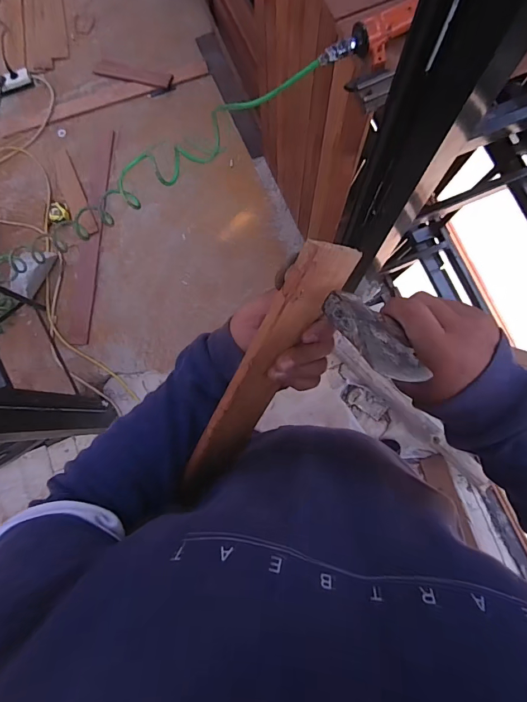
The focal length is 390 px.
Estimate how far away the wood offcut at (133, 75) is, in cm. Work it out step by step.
Edges: (94, 66), (172, 83)
True size ≈ 32.0 cm
Apparent size = √((172 − 94)² + (83 − 66)²) = 80 px
Distance from the camera = focal length × true size / apparent size = 390 × 32.0 / 80 = 156.0 cm
